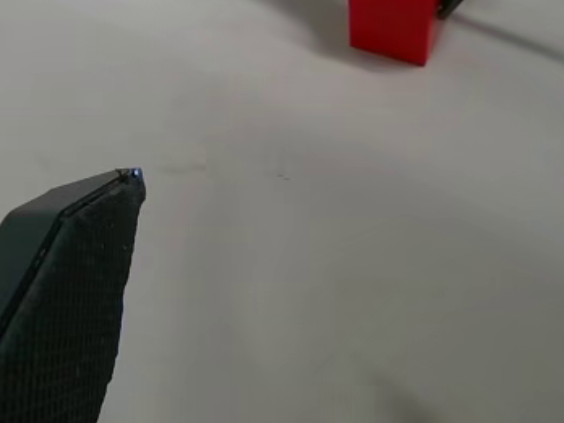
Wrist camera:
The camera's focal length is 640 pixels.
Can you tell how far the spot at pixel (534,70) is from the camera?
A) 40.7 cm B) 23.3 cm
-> B
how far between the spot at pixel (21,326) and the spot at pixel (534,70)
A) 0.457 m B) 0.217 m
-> B
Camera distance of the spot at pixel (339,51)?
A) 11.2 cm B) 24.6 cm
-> B
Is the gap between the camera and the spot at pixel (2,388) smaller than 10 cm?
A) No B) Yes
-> B
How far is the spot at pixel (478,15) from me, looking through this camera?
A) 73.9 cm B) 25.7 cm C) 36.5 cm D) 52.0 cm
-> B
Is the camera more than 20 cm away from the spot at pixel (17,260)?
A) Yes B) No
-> B
